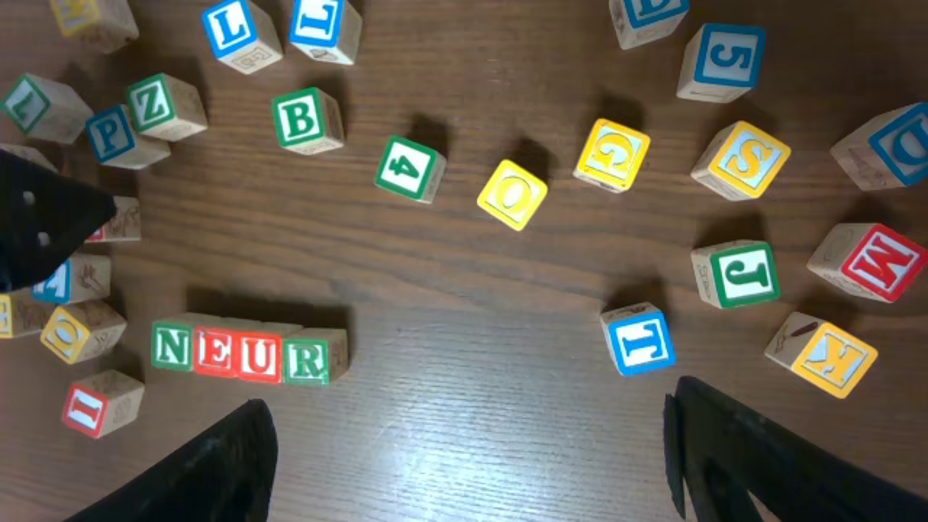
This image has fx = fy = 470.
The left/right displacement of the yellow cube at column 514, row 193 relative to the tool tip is 0.03 m to the right.
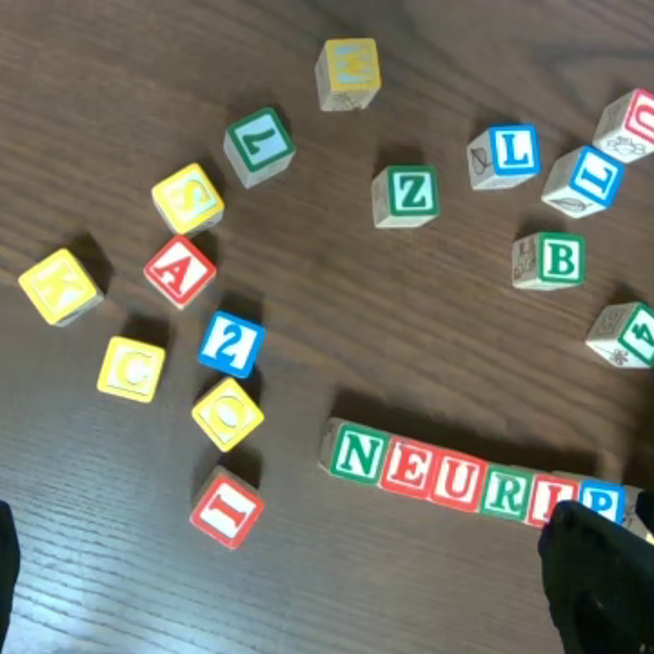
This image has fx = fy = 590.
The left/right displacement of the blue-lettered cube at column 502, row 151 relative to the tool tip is 0.14 m to the right.
